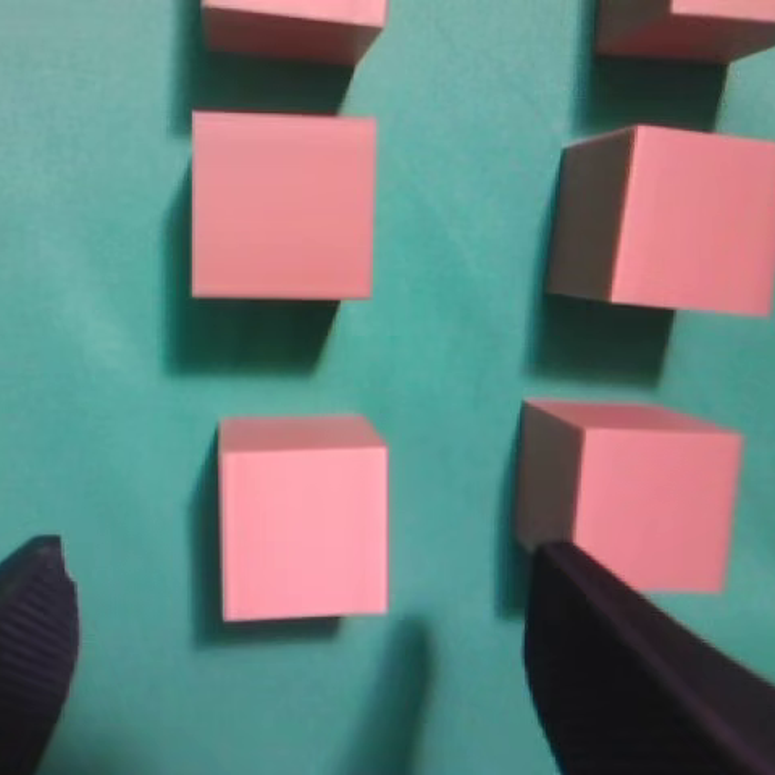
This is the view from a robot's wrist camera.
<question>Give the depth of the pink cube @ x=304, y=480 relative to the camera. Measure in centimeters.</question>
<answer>14.1 centimeters</answer>
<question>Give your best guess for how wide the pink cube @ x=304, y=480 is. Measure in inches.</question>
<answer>1.2 inches</answer>
